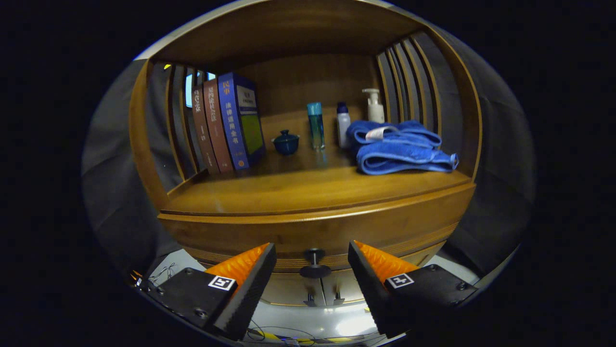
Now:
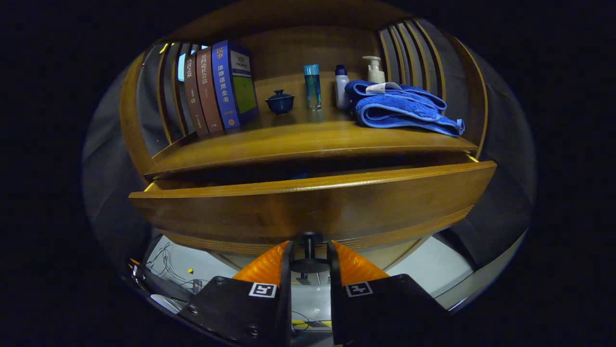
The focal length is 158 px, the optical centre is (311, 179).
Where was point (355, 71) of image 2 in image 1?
[355, 104]
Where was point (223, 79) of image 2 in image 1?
[231, 118]
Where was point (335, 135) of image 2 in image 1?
[338, 187]
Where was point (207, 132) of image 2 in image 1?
[218, 171]
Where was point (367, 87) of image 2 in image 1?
[367, 134]
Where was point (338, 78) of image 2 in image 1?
[339, 117]
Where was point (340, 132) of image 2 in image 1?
[342, 183]
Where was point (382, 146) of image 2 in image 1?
[378, 198]
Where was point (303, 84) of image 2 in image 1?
[307, 122]
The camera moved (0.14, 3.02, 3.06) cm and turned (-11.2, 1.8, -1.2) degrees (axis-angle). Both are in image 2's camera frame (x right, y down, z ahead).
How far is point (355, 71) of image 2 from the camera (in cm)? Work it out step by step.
Same point in image 1: (355, 104)
Lens distortion: too large to triangulate
Depth by eye: about 35.7 cm
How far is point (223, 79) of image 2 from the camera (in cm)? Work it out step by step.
Same point in image 1: (231, 118)
Lens distortion: too large to triangulate
Depth by eye: about 22.7 cm
